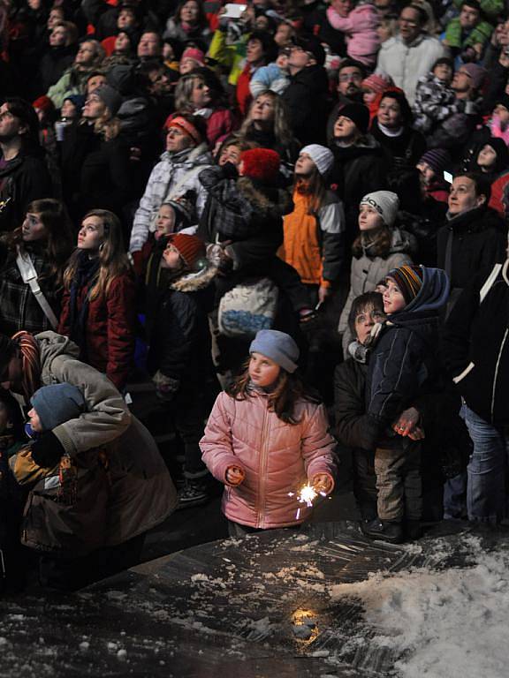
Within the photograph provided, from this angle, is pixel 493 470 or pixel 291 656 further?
pixel 493 470

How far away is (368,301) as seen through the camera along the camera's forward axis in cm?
1095

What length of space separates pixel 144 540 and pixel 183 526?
57.2 inches

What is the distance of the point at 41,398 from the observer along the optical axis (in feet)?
29.9

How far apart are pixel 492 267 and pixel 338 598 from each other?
3.00 meters

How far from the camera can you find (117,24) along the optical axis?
2385 centimetres

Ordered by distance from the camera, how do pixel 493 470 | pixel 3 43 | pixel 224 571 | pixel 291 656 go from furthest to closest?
pixel 3 43, pixel 493 470, pixel 224 571, pixel 291 656

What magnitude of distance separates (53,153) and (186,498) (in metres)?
6.45

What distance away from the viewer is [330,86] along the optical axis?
19.8 meters

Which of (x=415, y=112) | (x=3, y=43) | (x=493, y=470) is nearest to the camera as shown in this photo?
(x=493, y=470)

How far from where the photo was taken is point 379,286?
10756mm

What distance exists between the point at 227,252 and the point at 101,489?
4.06 m

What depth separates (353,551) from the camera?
371 inches

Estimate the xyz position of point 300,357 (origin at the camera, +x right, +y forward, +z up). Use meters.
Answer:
(0.31, 13.23, -0.13)

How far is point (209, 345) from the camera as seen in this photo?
43.7 feet

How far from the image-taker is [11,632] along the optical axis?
7.68m

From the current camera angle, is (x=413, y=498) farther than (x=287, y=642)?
Yes

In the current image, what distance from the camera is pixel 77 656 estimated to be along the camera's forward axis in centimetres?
724

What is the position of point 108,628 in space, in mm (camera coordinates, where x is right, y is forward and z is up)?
(-597, 7858, -1182)

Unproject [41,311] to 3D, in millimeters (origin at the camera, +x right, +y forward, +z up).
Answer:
(-1423, 12825, 186)

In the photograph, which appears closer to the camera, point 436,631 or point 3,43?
point 436,631

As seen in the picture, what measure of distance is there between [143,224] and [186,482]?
3.27 metres

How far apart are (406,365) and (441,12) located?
1327cm
